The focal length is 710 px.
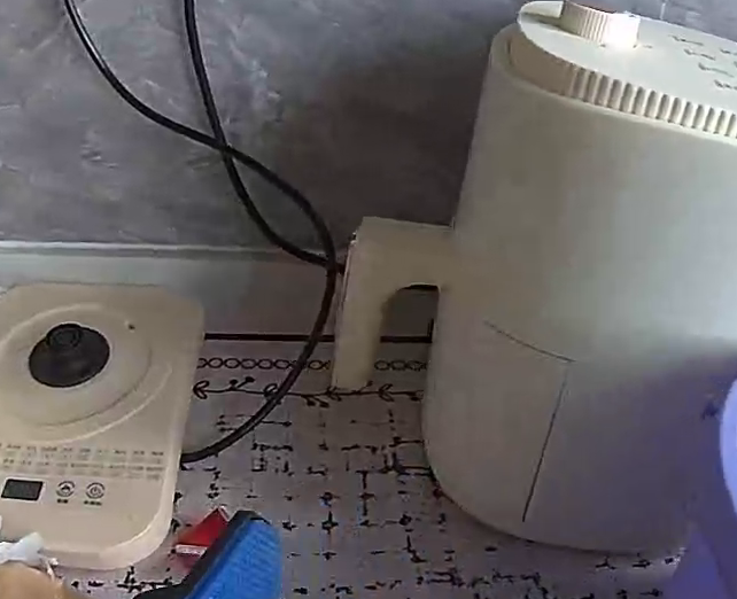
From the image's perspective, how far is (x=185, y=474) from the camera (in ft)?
1.306

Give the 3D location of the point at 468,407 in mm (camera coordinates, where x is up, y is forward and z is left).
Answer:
(-53, 342, -49)

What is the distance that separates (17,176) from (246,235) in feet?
0.592

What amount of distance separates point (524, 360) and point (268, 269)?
0.248m

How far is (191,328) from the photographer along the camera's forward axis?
1.528ft

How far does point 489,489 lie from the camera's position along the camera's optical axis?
1.153 feet

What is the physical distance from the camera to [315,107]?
0.452 metres

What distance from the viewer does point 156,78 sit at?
0.433 m

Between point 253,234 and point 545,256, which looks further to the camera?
point 253,234

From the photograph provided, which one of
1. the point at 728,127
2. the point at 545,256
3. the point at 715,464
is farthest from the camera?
the point at 545,256

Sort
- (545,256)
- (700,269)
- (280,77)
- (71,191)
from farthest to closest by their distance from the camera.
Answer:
(71,191) → (280,77) → (545,256) → (700,269)

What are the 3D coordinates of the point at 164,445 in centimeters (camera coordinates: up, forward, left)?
(-7.9, 37.9, 11.7)

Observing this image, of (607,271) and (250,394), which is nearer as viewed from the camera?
(607,271)

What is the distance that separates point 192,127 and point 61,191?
11.2 centimetres

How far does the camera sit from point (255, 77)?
1.439 feet

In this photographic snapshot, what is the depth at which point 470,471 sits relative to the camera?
35.7 cm

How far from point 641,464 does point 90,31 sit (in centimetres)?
41.4

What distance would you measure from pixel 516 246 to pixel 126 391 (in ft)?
0.843

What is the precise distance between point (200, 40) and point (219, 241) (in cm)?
14.4

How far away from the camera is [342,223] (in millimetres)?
498

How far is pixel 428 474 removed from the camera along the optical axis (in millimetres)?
409

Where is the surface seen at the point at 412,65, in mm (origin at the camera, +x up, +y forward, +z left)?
(149, 438, -23)

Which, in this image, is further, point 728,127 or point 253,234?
point 253,234
